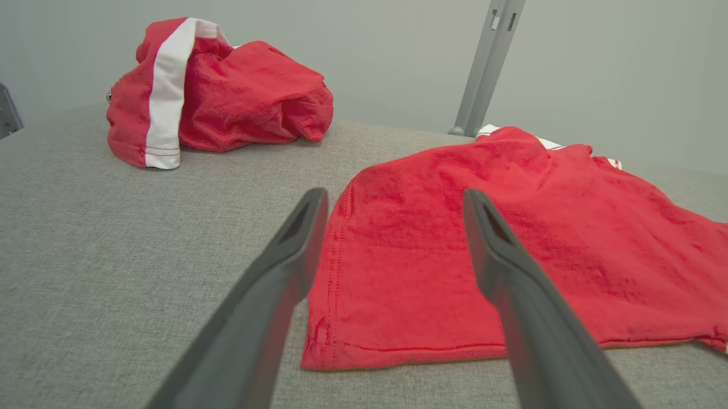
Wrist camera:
Identify the one closer to the camera: pixel [411, 97] or pixel [702, 250].
Answer: pixel [702, 250]
Which would the camera see as farther away: pixel [195, 318] or pixel [658, 147]?
Answer: pixel [658, 147]
What's the distance from my viewpoint to pixel [676, 250]? Don't use digits.
Answer: twenty-seven centimetres
Is pixel [724, 133] located more distant from the camera compared to pixel [614, 16]?
Answer: yep
Tell me the distance between pixel [702, 250] and pixel [676, 250]. Don't use digits.
Answer: four centimetres
What's the distance between pixel [195, 318] and pixel [658, 147]? Don't use digits.
Answer: one hundred nine centimetres
